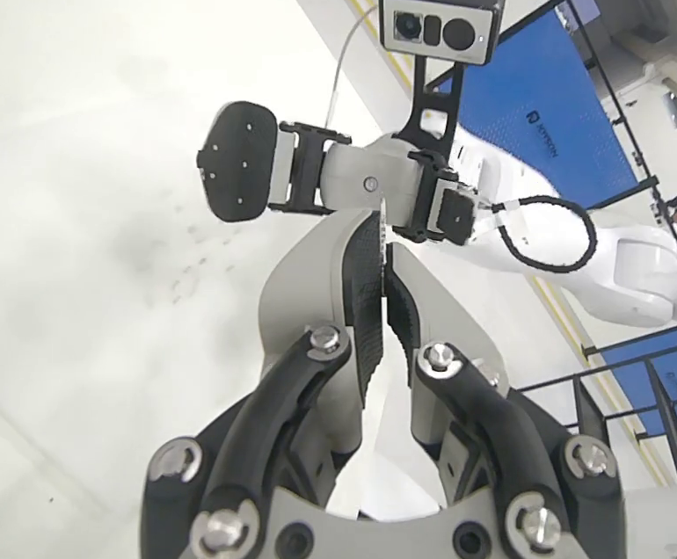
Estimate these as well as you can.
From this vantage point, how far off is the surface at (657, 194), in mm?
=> 2762 mm.
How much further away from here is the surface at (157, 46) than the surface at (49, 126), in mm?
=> Approximately 88 mm.
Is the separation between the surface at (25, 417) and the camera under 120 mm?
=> nope
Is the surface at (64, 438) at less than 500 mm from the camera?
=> yep
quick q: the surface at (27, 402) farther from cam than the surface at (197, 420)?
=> nope
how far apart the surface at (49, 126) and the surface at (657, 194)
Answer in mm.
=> It comes to 3589 mm.
